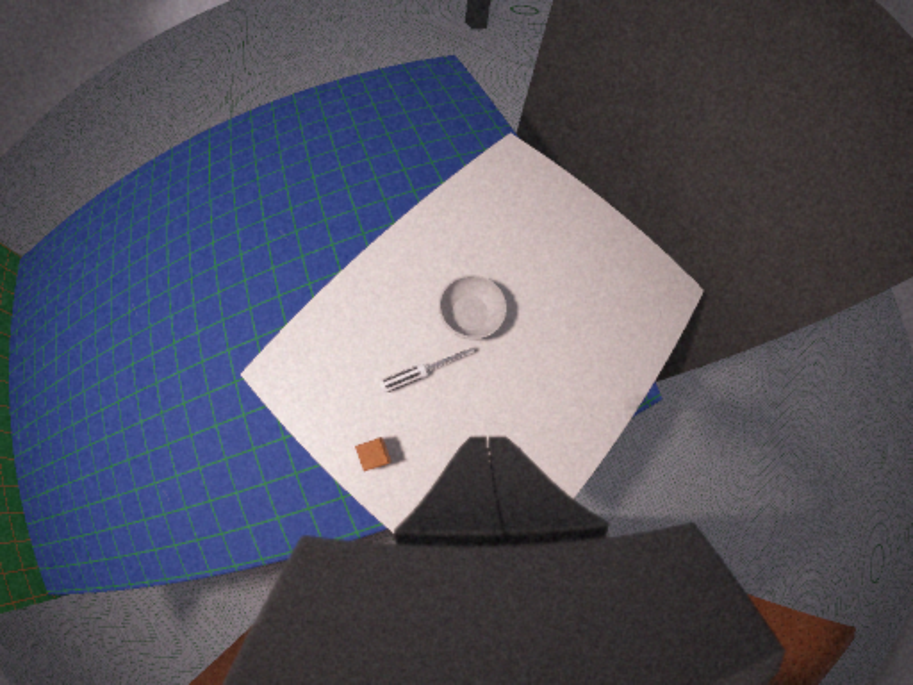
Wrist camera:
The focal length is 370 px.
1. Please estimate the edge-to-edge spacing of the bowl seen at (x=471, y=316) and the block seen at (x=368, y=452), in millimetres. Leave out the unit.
147
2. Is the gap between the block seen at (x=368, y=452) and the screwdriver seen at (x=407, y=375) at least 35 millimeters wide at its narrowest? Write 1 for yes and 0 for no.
1
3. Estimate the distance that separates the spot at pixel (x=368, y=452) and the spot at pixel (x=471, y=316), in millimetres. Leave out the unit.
208
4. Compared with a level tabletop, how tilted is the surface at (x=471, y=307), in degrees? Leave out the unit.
0
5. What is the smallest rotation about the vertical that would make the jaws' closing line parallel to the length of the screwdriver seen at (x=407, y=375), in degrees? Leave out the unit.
24
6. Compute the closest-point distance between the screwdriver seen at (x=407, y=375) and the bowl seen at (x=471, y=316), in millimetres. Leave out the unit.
11
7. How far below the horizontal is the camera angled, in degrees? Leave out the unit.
74
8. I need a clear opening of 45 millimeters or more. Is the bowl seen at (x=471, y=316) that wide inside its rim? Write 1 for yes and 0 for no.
1
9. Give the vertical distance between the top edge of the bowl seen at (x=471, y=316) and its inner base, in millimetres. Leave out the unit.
24
